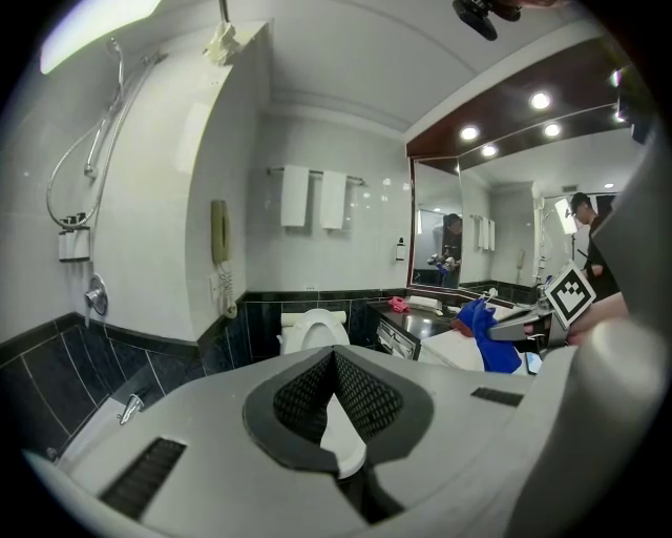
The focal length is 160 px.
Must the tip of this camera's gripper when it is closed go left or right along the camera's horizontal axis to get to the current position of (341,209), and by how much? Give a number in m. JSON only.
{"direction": "right", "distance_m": 0.041}

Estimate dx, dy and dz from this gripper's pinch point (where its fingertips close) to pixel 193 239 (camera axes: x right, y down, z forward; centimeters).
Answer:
(-39.7, -12.8, 24.6)

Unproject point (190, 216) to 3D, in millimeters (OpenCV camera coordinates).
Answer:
(-381, -131, 330)

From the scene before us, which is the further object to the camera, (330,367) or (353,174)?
(353,174)

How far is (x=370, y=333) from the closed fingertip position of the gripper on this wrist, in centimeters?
106.3

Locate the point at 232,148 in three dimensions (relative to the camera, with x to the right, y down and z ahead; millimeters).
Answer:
(-422, -492, 509)

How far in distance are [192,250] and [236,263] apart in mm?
403

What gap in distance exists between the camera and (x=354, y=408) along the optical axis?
75mm

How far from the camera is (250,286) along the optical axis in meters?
0.897

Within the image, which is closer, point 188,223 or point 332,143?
point 188,223

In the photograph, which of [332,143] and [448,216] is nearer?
[332,143]

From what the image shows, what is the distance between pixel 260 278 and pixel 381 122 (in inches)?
56.41

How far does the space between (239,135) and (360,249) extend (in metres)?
0.939

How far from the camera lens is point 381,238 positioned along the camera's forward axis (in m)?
1.091

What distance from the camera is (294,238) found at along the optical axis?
3.068 ft

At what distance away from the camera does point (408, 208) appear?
113.0 centimetres

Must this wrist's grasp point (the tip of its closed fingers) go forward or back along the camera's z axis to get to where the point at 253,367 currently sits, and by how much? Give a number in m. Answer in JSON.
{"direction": "back", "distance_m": 0.034}

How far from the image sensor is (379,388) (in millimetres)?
63

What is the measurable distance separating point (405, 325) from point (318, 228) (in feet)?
2.460

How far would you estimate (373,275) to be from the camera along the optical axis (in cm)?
110.3

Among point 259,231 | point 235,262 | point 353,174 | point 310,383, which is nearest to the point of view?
point 310,383

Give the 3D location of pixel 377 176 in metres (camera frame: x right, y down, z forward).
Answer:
(0.316, -0.648, 1.034)

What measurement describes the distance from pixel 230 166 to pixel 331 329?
2.952 feet

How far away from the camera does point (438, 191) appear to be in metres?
1.037

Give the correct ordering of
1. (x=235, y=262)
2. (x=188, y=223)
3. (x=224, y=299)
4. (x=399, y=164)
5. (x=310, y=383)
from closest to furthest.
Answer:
(x=310, y=383) < (x=188, y=223) < (x=224, y=299) < (x=235, y=262) < (x=399, y=164)

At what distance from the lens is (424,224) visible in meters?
1.112

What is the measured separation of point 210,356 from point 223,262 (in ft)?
1.090
